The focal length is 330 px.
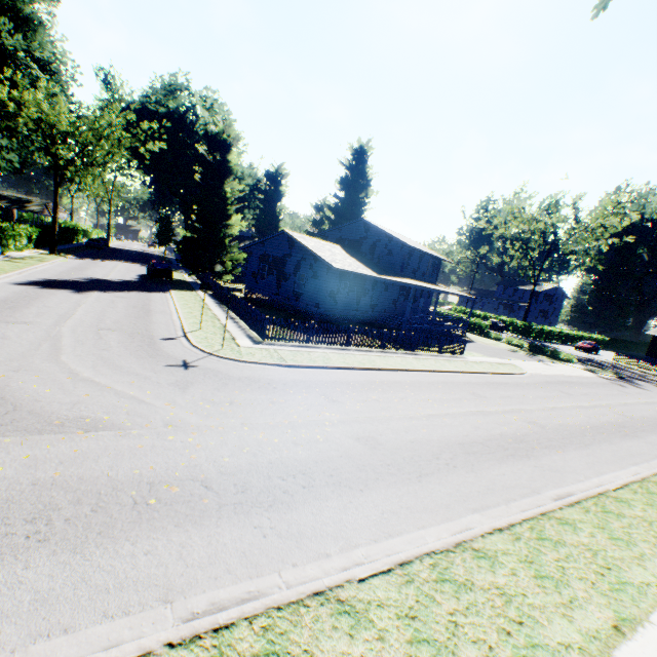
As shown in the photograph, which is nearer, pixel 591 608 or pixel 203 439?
pixel 591 608

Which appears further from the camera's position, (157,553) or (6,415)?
(6,415)

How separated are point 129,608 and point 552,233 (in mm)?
58509

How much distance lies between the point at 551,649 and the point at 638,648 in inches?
53.7

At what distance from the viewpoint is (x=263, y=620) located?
3.77 meters

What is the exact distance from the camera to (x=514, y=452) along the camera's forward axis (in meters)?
9.79

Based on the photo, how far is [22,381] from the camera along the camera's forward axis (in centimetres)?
802

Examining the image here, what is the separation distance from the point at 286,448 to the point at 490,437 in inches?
268

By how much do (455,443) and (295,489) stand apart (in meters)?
5.42

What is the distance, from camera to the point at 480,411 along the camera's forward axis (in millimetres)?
12812

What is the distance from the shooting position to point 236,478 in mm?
6172

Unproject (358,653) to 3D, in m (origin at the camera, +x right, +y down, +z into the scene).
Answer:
(0.34, 3.60, 3.63)

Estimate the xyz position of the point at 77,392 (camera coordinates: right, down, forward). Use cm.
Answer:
(-613, 157, 802)

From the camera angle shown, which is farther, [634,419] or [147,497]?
[634,419]

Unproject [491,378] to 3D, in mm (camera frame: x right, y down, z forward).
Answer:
(9357, 2863, 18891)

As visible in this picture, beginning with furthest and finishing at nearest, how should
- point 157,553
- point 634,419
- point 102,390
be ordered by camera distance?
point 634,419, point 102,390, point 157,553

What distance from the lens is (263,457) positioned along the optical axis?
700cm

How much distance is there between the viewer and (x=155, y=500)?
208 inches

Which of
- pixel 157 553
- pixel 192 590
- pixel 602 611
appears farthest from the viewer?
pixel 602 611

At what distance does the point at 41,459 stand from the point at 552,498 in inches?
417

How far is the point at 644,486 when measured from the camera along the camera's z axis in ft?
29.8

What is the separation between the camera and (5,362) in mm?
8773

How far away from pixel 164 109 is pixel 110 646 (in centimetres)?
6539
